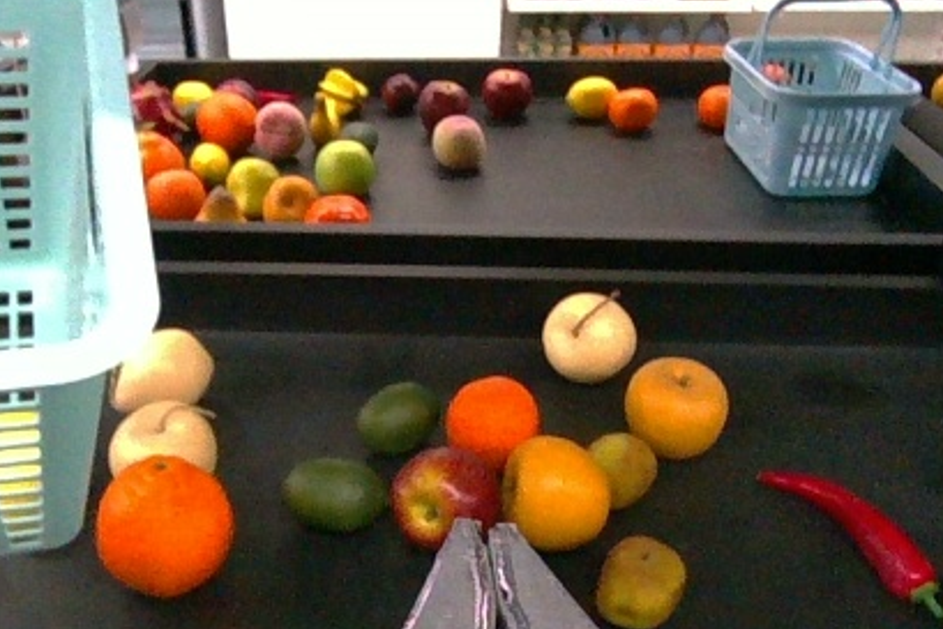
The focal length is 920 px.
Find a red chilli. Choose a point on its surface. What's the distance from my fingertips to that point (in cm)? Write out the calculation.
Where the fingertips would meet: at (473, 555), depth ≈ 10.0 cm
Red chilli: at (886, 544), depth ≈ 67.4 cm
Ahead = object depth - fingertip depth = 67.4 - 10.0 = 57.4 cm
Right of the fingertips ≈ 35.1 cm
Down from the fingertips ≈ 12.2 cm
Straight-line distance = √(ahead² + right² + down²) = √(57.4² + 35.1² + 12.2²) = 68.4 cm
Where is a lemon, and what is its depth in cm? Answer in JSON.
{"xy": [589, 97], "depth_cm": 164.7}
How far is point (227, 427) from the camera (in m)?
0.839
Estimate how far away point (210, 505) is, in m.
0.653
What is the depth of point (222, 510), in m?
0.661
